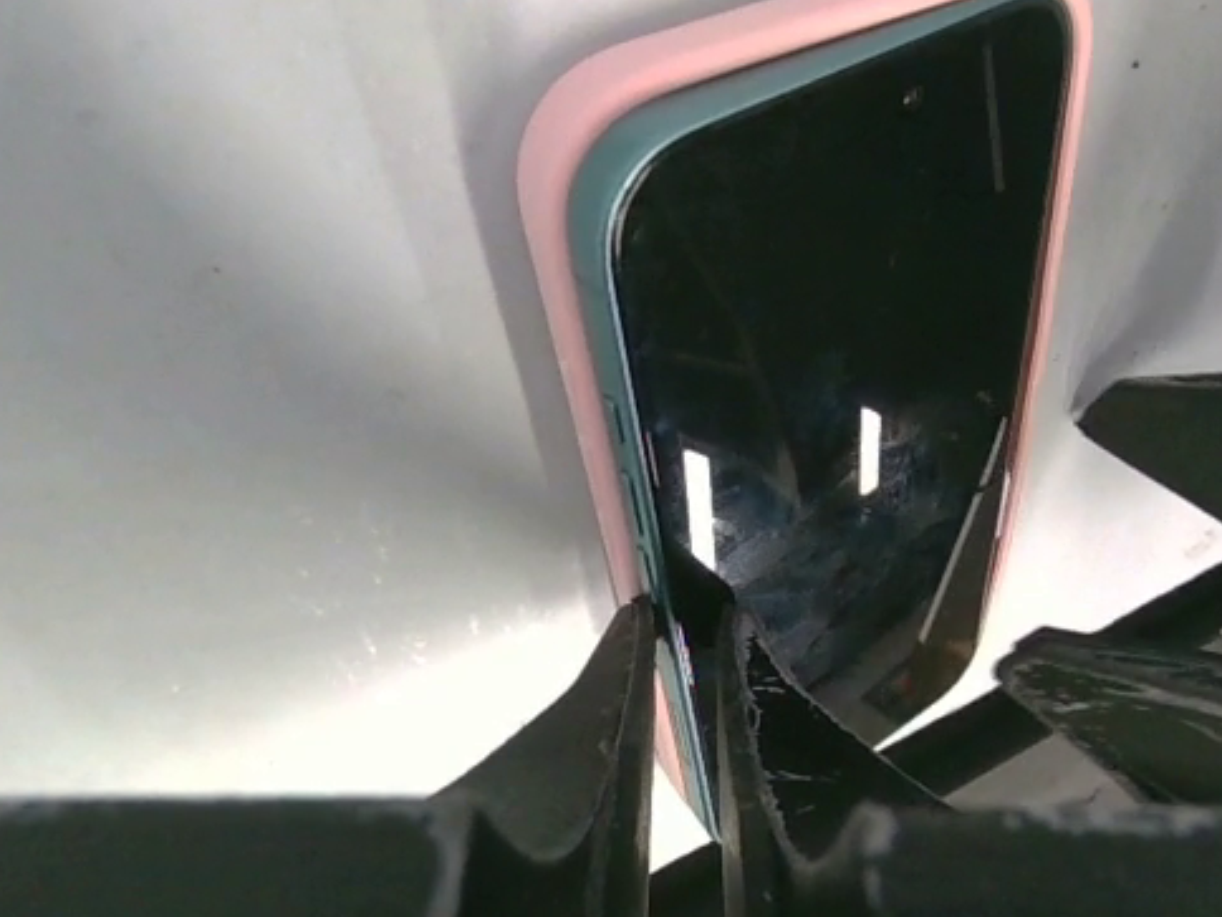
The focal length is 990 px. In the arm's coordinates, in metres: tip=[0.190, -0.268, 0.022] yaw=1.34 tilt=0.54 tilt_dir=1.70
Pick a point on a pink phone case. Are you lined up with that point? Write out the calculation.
Pink phone case: pixel (665, 61)
Where the gripper would land: (638, 564)
Offset right in the picture ≈ 0.003 m
Offset up in the picture ≈ 0.080 m
Picture right, in the arm's axes = (cos(yaw), sin(yaw)) = (cos(1.34), sin(1.34)) = (0.229, 0.973)
Picture up, in the arm's axes = (-sin(yaw), cos(yaw)) = (-0.973, 0.229)
Move = offset right × picture right + offset up × picture up = 0.003 × (0.229, 0.973) + 0.080 × (-0.973, 0.229) = (-0.077, 0.021) m
New position = tip + move = (0.190, -0.268) + (-0.077, 0.021) = (0.113, -0.247) m
Distance to move = √((-0.077)² + 0.021²) = 0.080 m
Lined up (within 0.02 m)? 0.080 ≥ 0.02, so no
